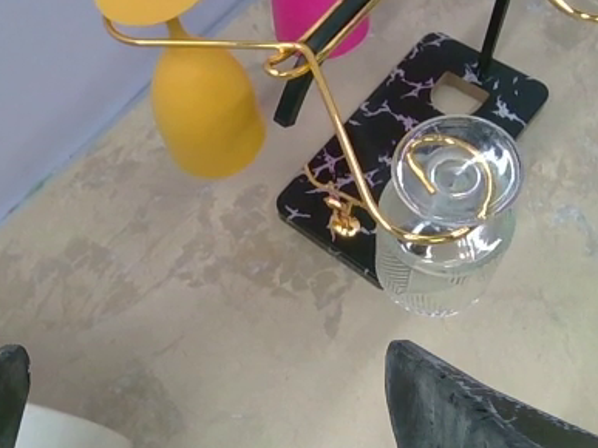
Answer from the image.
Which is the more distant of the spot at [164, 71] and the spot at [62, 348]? the spot at [62, 348]
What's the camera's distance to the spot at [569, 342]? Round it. 21 inches
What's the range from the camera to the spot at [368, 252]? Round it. 22 inches
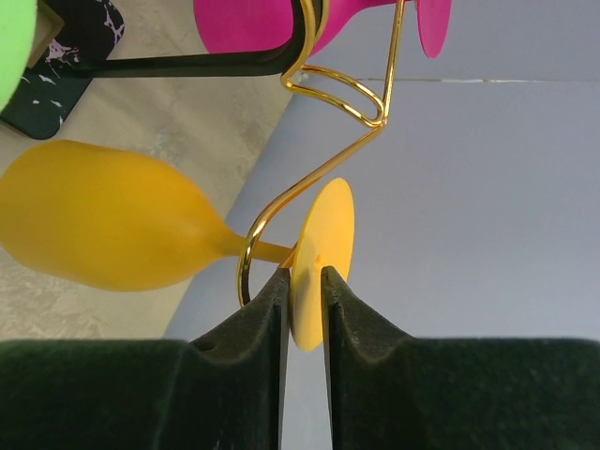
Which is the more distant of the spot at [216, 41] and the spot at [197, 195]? the spot at [216, 41]
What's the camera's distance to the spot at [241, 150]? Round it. 21 inches
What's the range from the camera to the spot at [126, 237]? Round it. 7 inches
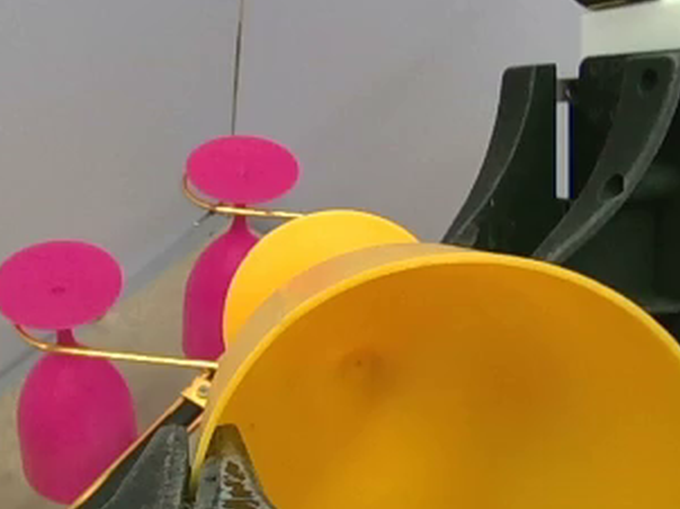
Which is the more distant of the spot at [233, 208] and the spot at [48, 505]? the spot at [48, 505]
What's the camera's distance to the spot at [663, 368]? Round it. 5 inches
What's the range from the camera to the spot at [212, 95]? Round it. 36 inches
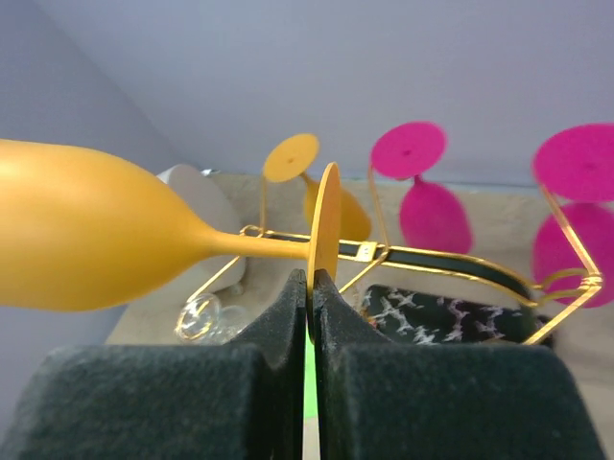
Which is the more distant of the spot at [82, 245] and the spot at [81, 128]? the spot at [81, 128]
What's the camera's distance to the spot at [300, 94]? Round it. 26 inches
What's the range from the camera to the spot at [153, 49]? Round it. 28 inches
